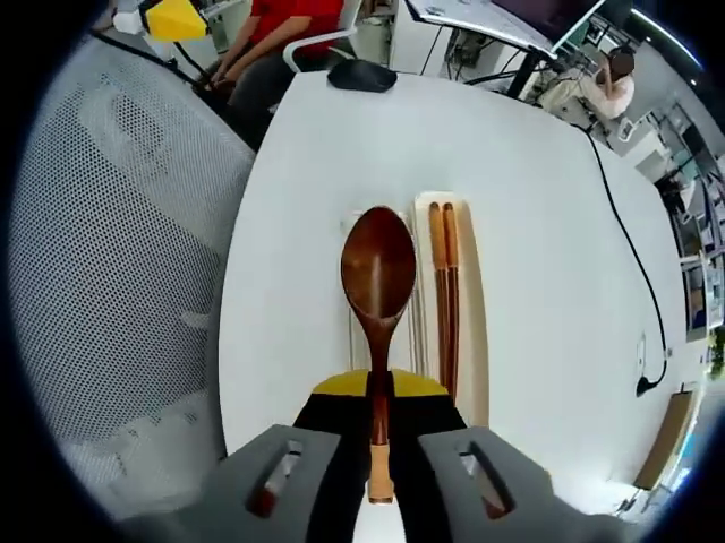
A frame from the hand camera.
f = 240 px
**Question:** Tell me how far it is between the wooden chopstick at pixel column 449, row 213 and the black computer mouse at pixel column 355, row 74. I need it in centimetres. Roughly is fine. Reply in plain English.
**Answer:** About 24 centimetres.

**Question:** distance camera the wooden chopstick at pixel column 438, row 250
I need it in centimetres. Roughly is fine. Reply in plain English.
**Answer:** 20 centimetres from the camera.

